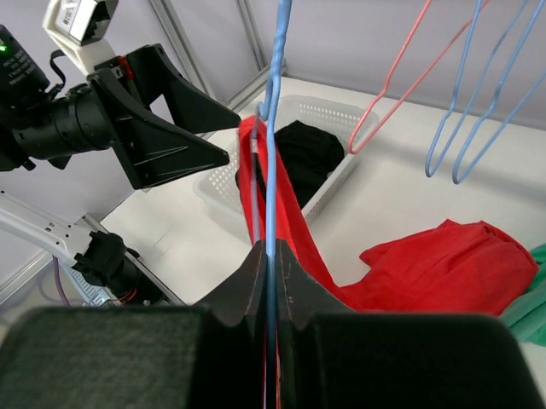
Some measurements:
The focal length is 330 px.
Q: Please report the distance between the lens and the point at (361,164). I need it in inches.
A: around 29 in
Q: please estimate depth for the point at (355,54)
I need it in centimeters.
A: around 88 cm
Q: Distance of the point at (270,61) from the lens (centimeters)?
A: around 112 cm
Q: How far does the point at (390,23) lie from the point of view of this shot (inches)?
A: around 30 in
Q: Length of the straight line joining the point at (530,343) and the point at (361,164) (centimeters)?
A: around 44 cm
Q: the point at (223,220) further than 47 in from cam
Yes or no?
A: no
